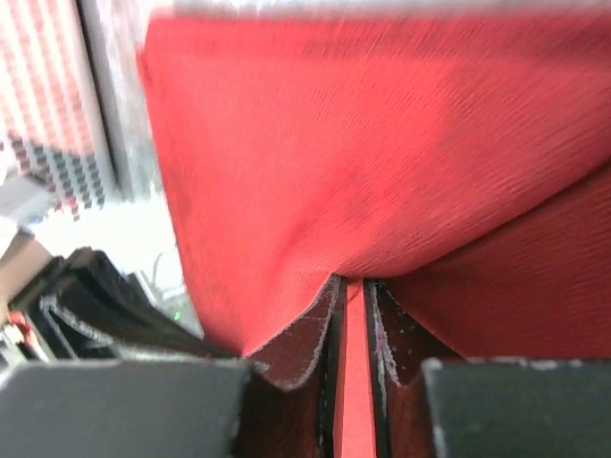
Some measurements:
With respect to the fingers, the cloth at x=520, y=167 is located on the right.
